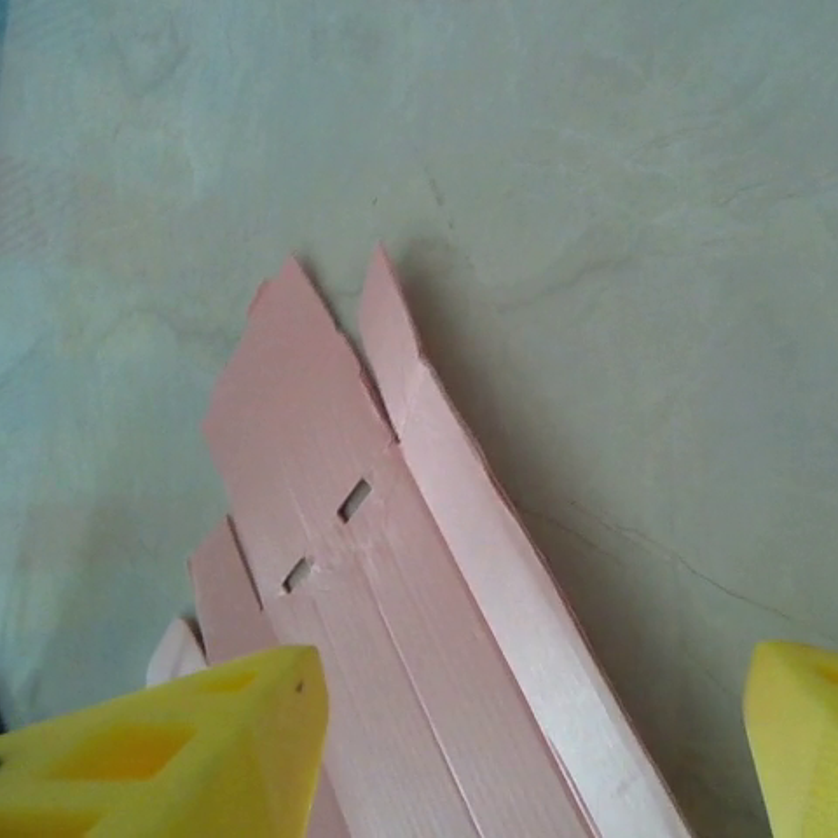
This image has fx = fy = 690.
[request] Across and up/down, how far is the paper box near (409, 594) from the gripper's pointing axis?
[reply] left 3.4 cm / down 5.9 cm
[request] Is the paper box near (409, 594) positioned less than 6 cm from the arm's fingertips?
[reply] nope
